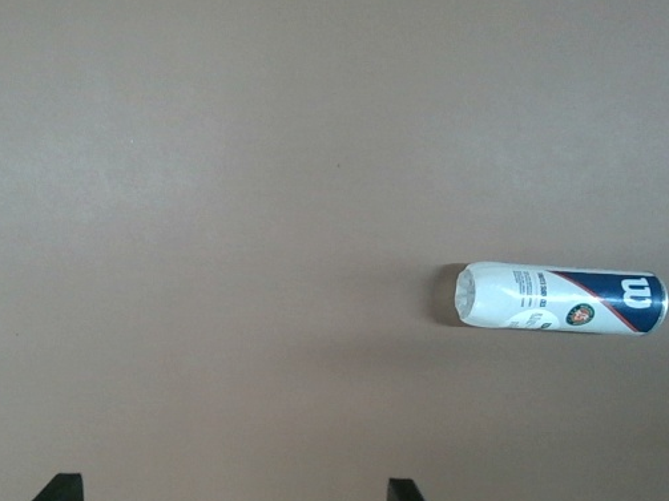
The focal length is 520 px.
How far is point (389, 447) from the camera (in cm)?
66.6
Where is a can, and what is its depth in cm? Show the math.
Position in the image: (559, 298)
Endpoints: (559, 332), (562, 270)
Size in the image = sqrt((562 - 559)^2 + (332 - 270)^2) = 62 px
Real size ≈ 6.9 cm
Depth = focal length * real size / size in the image = 520 * 6.9 / 62 = 57.9 cm
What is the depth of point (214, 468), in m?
0.665
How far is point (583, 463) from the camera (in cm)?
67.7
